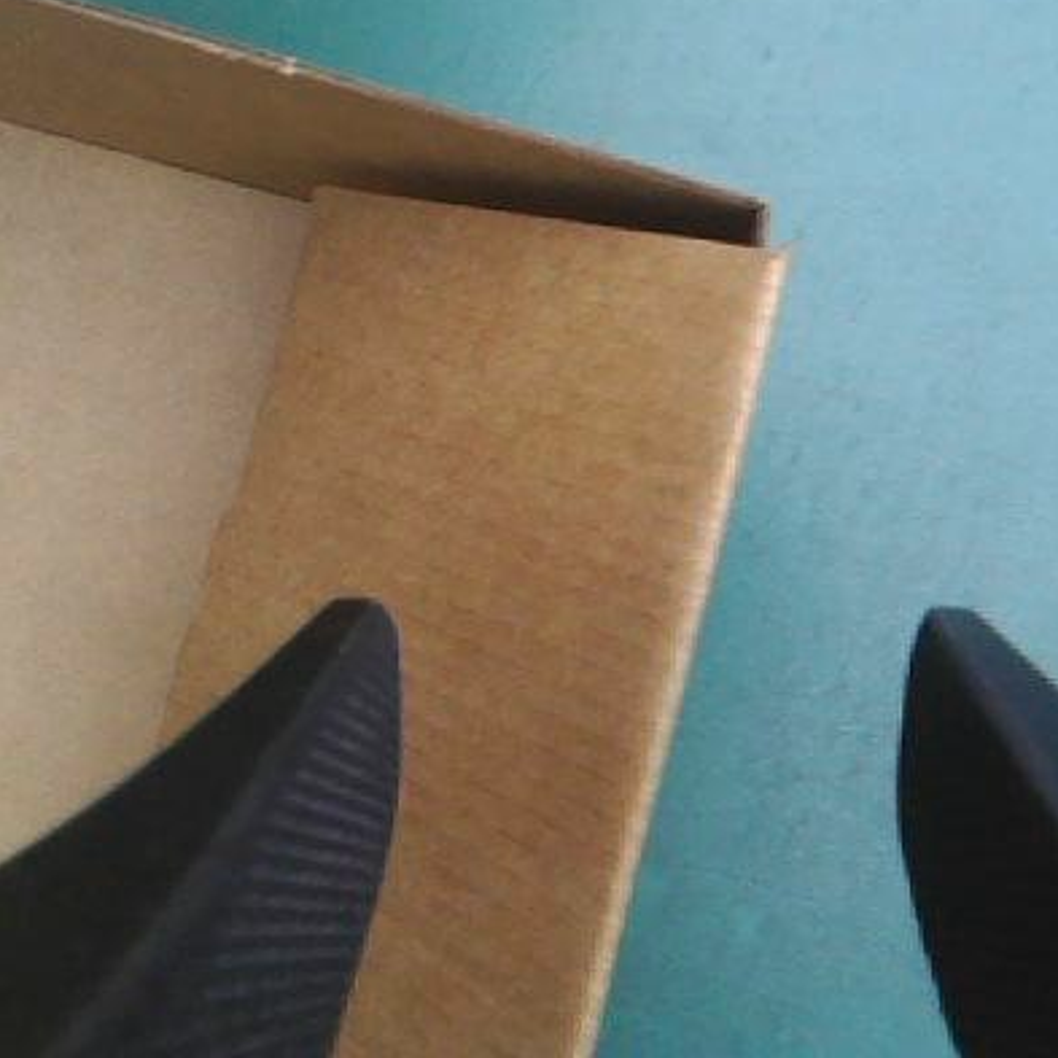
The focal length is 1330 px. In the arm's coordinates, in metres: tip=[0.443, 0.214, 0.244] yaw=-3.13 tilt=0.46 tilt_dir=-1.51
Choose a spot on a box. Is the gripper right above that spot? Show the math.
Box: pixel (184, 337)
Spot straight below the gripper: (656, 575)
Gap right in the image ~ -0.098 m
Gap up in the image ~ 0.046 m
Image right, in the arm's axes = (cos(yaw), sin(yaw)) = (cos(-3.13), sin(-3.13)) = (-1.000, -0.012)
Image up, in the arm's axes = (-sin(yaw), cos(yaw)) = (0.012, -1.000)
Move = gap right * image right + gap up * image up = -0.098 * (-1.000, -0.012) + 0.046 * (0.012, -1.000) = (0.099, -0.045) m
Goal = tip + move = (0.443, 0.214) + (0.099, -0.045) = (0.542, 0.169) m
Length of the move = sqrt(0.099**2 + (-0.045)**2) = 0.109 m
Lined up (within 0.02 m)? 0.109 >= 0.02, so no
